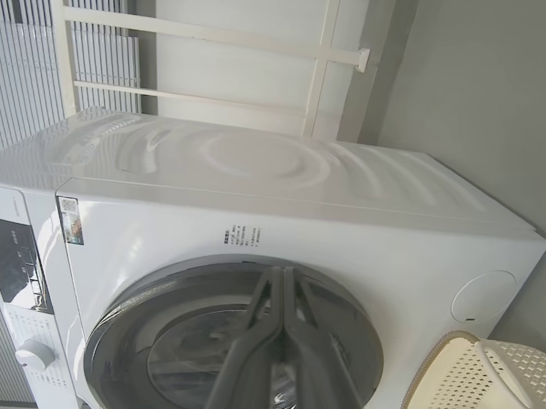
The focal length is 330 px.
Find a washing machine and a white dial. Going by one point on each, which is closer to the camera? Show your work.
Washing machine: at (139, 212), depth ~ 40.1 cm
White dial: at (35, 355), depth ~ 50.7 cm
Depths: 40.1 < 50.7
Closer to the camera: washing machine
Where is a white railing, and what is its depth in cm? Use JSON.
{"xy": [321, 51], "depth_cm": 102.1}
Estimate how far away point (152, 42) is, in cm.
105.3
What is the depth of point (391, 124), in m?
0.998
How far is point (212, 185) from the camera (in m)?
0.460
